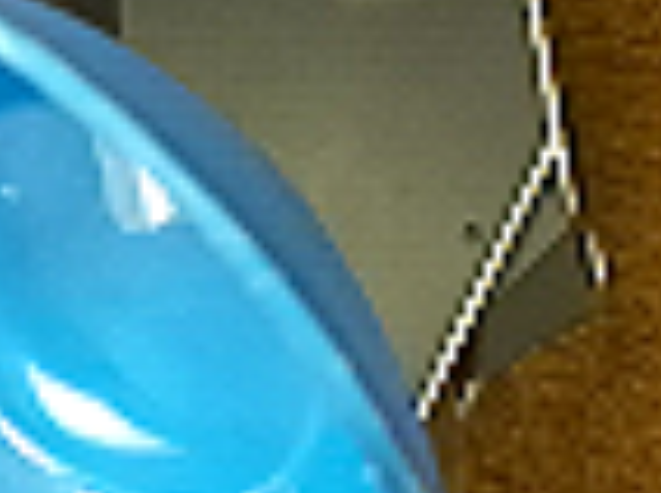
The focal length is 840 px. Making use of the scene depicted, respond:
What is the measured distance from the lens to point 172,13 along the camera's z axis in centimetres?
47.8

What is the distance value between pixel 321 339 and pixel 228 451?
3.67 inches

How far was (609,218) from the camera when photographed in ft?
2.29

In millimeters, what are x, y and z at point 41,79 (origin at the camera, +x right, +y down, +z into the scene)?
(-32, -18, 90)

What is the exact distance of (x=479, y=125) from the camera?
433 mm

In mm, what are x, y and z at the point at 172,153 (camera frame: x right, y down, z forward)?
(-18, -10, 92)

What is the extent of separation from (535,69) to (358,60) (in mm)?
90

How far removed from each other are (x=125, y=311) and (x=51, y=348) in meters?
0.02

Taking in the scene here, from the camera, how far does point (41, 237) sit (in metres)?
0.17

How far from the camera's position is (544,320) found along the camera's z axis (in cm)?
45.6

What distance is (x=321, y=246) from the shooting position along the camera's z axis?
0.364 ft

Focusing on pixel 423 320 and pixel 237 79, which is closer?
pixel 423 320

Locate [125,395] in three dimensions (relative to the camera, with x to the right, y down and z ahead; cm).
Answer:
(-4.5, 3.3, 18.3)

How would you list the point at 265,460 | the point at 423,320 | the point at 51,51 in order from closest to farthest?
the point at 51,51 → the point at 265,460 → the point at 423,320

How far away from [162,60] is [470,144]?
0.594ft

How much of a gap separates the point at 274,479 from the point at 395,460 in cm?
8.0

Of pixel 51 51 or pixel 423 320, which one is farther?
pixel 423 320

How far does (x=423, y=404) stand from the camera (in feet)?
1.39

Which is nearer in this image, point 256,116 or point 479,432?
point 256,116

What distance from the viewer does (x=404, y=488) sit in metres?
0.10

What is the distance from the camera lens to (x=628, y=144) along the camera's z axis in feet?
2.29

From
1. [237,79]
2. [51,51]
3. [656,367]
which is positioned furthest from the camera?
[656,367]

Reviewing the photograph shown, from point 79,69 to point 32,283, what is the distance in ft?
0.33
